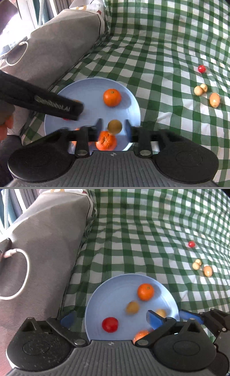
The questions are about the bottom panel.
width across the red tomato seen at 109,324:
3.1 cm
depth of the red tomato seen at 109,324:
18.4 cm
